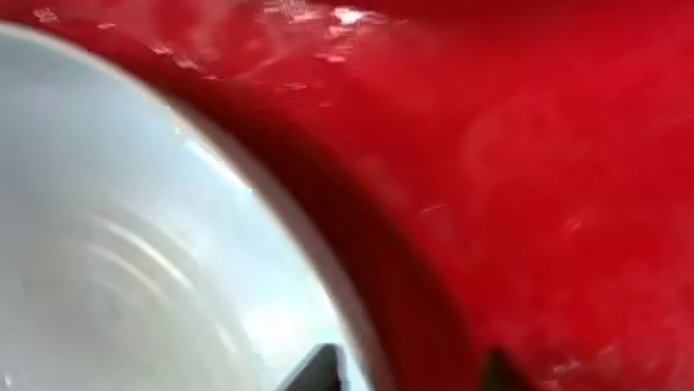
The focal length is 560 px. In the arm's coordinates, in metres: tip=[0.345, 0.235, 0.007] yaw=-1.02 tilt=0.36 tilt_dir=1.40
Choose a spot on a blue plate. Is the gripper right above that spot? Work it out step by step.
Blue plate: at (76, 254)
Where the gripper would land: (430, 332)
Error right in the picture ≈ -0.080 m
Error up in the picture ≈ 0.009 m
Picture right, in the arm's axes = (cos(yaw), sin(yaw)) = (cos(-1.02), sin(-1.02)) = (0.523, -0.852)
Picture up, in the arm's axes = (-sin(yaw), cos(yaw)) = (0.852, 0.523)
Move = error right × picture right + error up × picture up = -0.080 × (0.523, -0.852) + 0.009 × (0.852, 0.523) = (-0.034, 0.073) m
Target = tip + move = (0.345, 0.235) + (-0.034, 0.073) = (0.311, 0.308) m
Length of the move = √((-0.034)² + 0.073²) = 0.081 m
Lined up (within 0.02 m)? 0.081 ≥ 0.02, so no
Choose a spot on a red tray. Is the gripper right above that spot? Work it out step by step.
Red tray: at (691, 203)
Where the gripper would land: (430, 332)
Error right in the picture ≈ 0.043 m
Error up in the picture ≈ 0.030 m
Picture right, in the arm's axes = (cos(yaw), sin(yaw)) = (cos(-1.02), sin(-1.02)) = (0.523, -0.852)
Picture up, in the arm's axes = (-sin(yaw), cos(yaw)) = (0.852, 0.523)
Move = error right × picture right + error up × picture up = 0.043 × (0.523, -0.852) + 0.030 × (0.852, 0.523) = (0.048, -0.021) m
Target = tip + move = (0.345, 0.235) + (0.048, -0.021) = (0.393, 0.214) m
Length of the move = √(0.048² + (-0.021)²) = 0.052 m
Lined up (within 0.02 m)? 0.052 ≥ 0.02, so no
